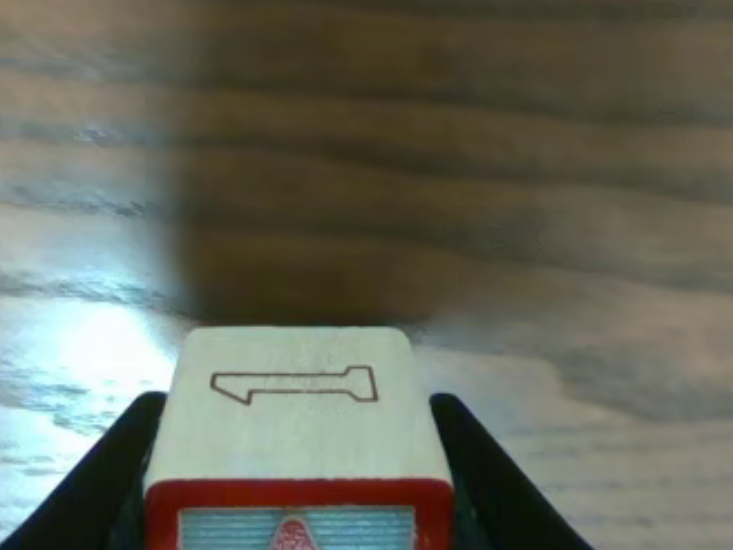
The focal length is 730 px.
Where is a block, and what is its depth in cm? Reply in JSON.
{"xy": [296, 477], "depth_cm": 7.0}
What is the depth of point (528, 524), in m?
0.062
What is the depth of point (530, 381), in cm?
11.2
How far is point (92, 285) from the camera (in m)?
0.111
